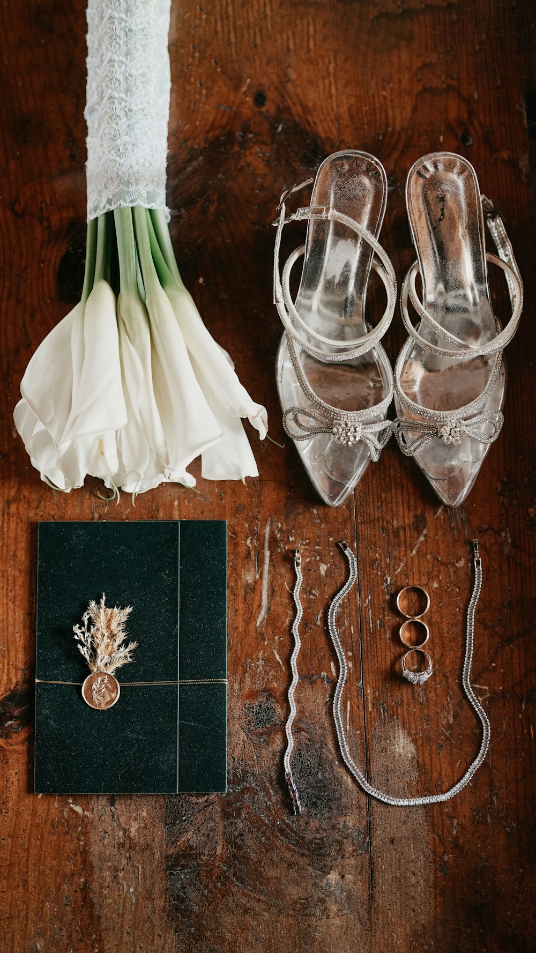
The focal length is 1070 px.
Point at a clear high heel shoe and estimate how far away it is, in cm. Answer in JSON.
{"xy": [337, 325], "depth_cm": 71.6}
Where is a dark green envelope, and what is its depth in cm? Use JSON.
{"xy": [163, 653], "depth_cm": 70.4}
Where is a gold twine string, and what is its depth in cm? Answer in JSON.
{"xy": [144, 682], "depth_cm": 70.2}
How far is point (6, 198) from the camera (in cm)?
75.5
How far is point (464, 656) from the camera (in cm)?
70.7
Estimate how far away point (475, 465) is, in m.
0.703
